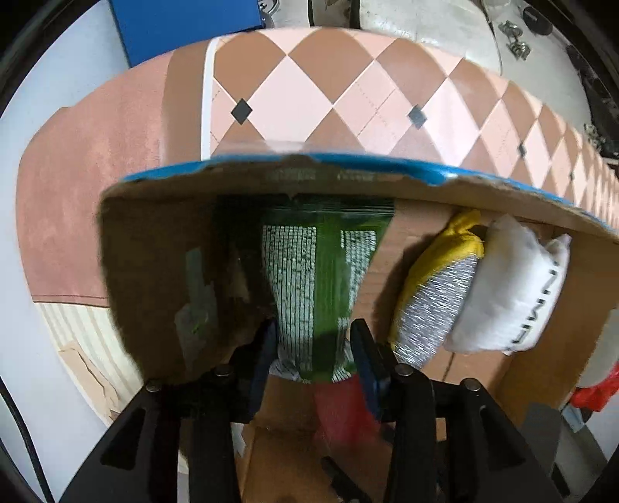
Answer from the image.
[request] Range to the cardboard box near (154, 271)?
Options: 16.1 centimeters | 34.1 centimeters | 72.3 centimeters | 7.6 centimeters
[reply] 7.6 centimeters
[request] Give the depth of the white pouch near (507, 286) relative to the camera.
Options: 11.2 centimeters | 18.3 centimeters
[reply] 11.2 centimeters
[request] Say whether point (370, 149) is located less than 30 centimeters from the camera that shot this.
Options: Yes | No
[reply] Yes
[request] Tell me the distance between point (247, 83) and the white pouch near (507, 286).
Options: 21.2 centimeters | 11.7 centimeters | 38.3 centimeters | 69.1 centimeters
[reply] 21.2 centimeters
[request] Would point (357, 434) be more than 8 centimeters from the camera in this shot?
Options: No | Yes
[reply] Yes
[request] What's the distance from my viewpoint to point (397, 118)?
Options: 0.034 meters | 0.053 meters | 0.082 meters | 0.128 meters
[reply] 0.128 meters
